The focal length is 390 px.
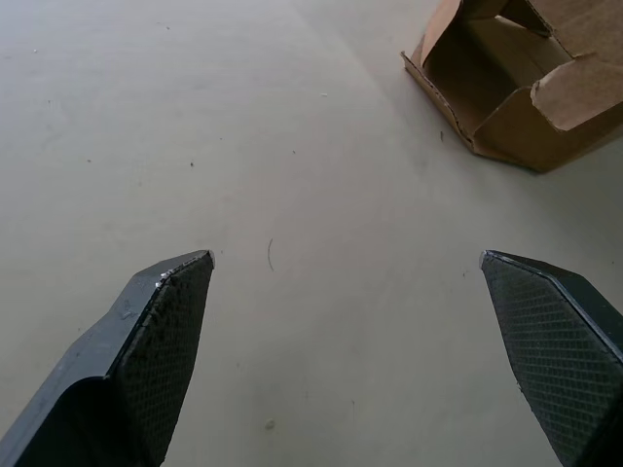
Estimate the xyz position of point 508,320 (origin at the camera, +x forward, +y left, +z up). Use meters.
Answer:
(0.089, -0.046, -0.021)

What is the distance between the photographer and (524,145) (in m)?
0.166

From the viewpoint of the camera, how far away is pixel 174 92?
0.134m

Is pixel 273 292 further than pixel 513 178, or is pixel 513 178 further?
pixel 513 178

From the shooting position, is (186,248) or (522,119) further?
(522,119)

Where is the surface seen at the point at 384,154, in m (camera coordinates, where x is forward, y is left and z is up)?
(0.149, -0.028, 0.030)

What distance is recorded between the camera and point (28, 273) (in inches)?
3.69

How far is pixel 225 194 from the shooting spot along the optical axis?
0.403 feet

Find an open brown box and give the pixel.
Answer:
(521,82)

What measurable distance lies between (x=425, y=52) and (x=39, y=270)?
0.173 metres

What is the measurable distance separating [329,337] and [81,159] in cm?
9.1

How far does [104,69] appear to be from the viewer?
0.129m

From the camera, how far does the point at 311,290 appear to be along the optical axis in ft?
0.380

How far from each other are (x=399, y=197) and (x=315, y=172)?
0.106 ft

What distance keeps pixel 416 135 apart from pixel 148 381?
13.5 centimetres

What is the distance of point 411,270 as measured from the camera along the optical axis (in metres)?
0.128

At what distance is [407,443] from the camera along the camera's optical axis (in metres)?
0.101

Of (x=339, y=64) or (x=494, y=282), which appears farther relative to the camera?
(x=339, y=64)
